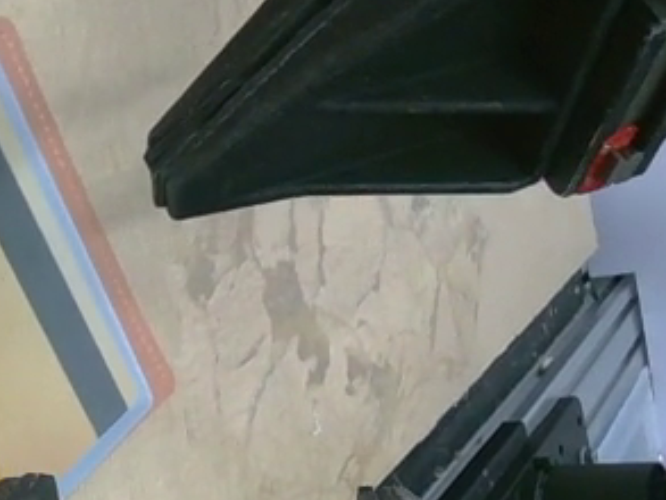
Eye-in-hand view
### What's the spatial distance between point (503, 207) and point (53, 205)?
[A] 1.9in
[B] 3.6in
[C] 7.0in
[D] 13.5in
D

### Point (653, 221) and point (53, 205): which of them is farther from the lens?
[A] point (53, 205)
[B] point (653, 221)
B

### which of point (503, 207) and point (583, 207) does the camera see from farther away
[A] point (503, 207)
[B] point (583, 207)
B

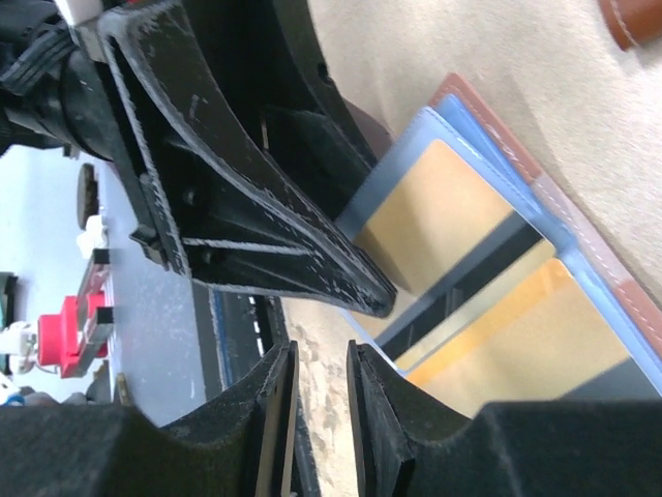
### What's the spatial distance between point (585, 255) and point (589, 59)?
[A] 2.4in
[B] 7.4in
[C] 4.3in
A

### Point (636, 216) and point (47, 326): which of them is farther from the lens?
[A] point (636, 216)
[B] point (47, 326)
B

### which of point (532, 220) and point (357, 96) does the camera see from farther away
[A] point (357, 96)
[B] point (532, 220)
A

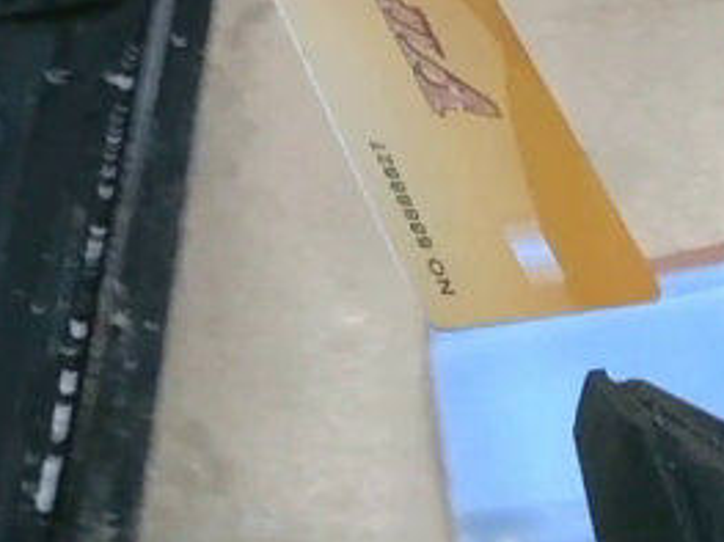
### What's the spatial distance between point (466, 304) and point (513, 458)?
[A] 12.3in
[B] 5.4in
[C] 18.5in
[D] 8.2in
D

### Point (692, 180) and point (64, 191): which of them is farther from the lens?
[A] point (64, 191)
[B] point (692, 180)
A

### which of point (513, 458) and point (381, 94) does the camera see from farther away
[A] point (513, 458)
[B] point (381, 94)
A

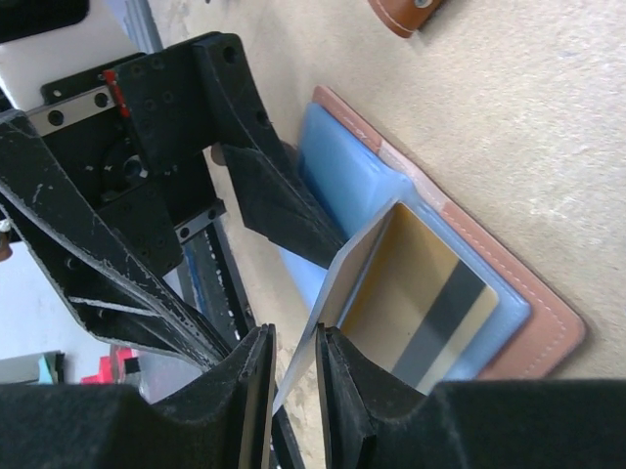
### What's the spatial distance between point (63, 235) and point (294, 125)?
[A] 5.6in
[B] 3.1in
A

### Point (348, 387) and point (278, 416): which of them is farther from the lens?
[A] point (278, 416)
[B] point (348, 387)
A

### which of point (127, 60) and point (535, 63) does the camera see from farther away
[A] point (535, 63)
[B] point (127, 60)
B

